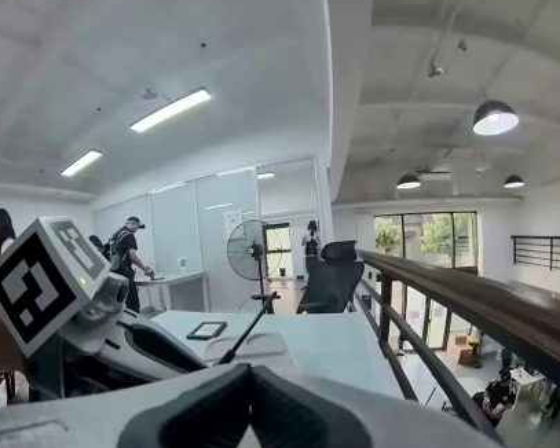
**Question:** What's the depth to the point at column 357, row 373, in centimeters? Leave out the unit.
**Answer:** 41.8

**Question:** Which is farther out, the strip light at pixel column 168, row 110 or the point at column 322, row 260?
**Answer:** strip light at pixel column 168, row 110

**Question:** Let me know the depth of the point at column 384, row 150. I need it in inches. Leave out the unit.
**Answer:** 190.2

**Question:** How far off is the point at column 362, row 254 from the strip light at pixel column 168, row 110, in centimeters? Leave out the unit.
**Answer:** 247.3

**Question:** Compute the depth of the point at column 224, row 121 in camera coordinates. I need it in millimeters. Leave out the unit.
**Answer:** 3395

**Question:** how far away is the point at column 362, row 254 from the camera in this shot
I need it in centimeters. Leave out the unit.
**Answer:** 147.4

